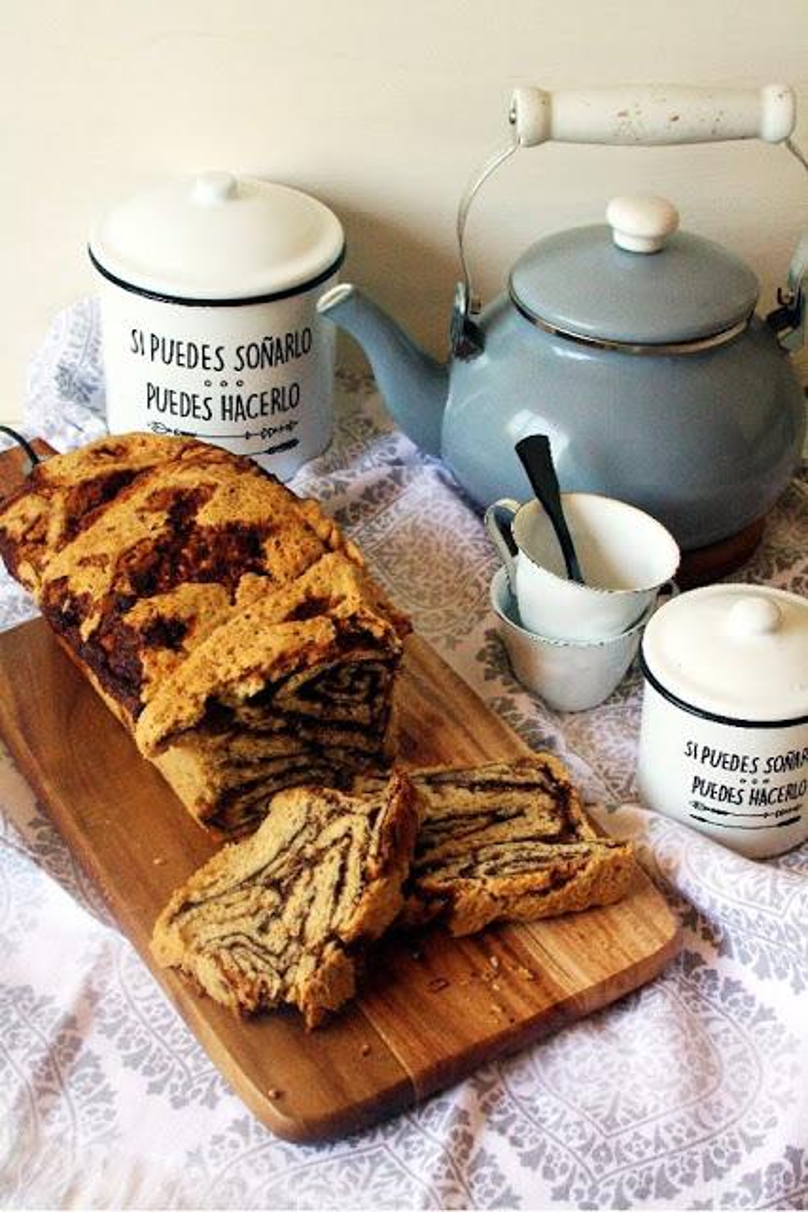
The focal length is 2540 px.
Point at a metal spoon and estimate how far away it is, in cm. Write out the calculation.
Location: (549, 495)
Opposite edges: (530, 434), (579, 584)
Apparent span = √((579 - 530)² + (584 - 434)²) = 158 px
Physical span ≈ 7.3 cm
Distance = focal length · physical span / apparent span = 2540 · 7.3 / 158 = 117.4 cm
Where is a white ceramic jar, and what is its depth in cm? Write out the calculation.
Location: (222, 317)
Opposite edges: (184, 180), (279, 476)
Apparent span = √((279 - 184)² + (476 - 180)²) = 311 px
Physical span ≈ 15.2 cm
Distance = focal length · physical span / apparent span = 2540 · 15.2 / 311 = 124.1 cm
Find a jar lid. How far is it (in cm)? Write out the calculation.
Location: (218, 239)
Opposite edges: (89, 241), (343, 237)
Apparent span = √((343 - 89)² + (241 - 237)²) = 254 px
Physical span ≈ 12.3 cm
Distance = focal length · physical span / apparent span = 2540 · 12.3 / 254 = 123.0 cm
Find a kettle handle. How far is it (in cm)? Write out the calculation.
Location: (651, 114)
Opposite edges: (511, 118), (795, 114)
Apparent span = √((795 - 511)² + (118 - 114)²) = 284 px
Physical span ≈ 13.3 cm
Distance = focal length · physical span / apparent span = 2540 · 13.3 / 284 = 119.0 cm
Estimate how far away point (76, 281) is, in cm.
134.8
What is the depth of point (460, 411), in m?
1.24
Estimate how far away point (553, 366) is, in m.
1.20
